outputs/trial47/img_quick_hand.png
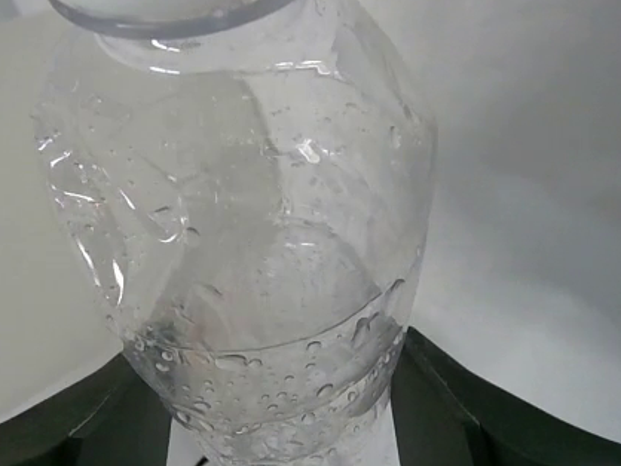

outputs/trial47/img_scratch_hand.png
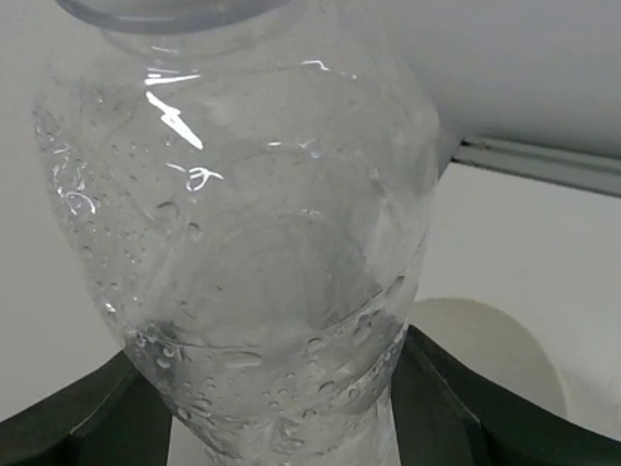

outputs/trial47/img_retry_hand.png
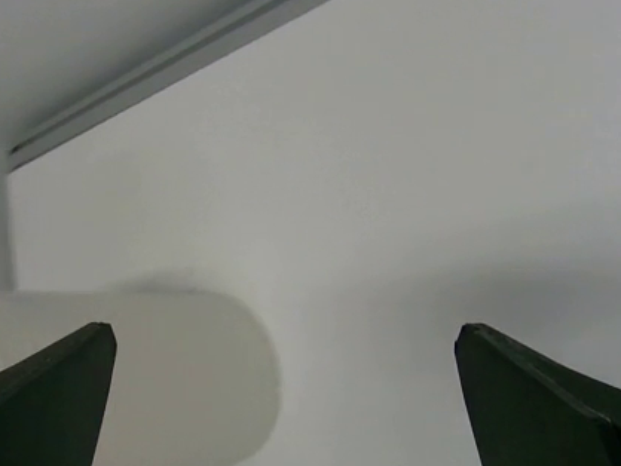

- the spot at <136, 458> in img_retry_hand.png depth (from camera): 14.3 in.
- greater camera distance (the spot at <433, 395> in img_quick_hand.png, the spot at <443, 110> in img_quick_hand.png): The spot at <443, 110> in img_quick_hand.png.
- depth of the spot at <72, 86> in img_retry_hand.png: 28.4 in.
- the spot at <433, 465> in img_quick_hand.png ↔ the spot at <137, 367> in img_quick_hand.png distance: 2.3 in.
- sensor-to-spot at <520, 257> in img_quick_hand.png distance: 6.9 in.
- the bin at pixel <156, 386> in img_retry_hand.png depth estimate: 15.2 in.
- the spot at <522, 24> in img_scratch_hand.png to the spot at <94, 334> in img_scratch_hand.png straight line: 23.1 in.
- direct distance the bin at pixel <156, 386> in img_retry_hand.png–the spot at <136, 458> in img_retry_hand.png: 1.8 in.
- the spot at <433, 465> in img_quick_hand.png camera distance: 4.0 in.
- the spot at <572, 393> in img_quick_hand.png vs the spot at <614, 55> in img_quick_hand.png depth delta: 2.4 in.
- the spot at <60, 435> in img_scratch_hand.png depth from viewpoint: 3.1 in.
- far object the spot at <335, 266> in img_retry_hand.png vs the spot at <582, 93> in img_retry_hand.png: The spot at <335, 266> in img_retry_hand.png.
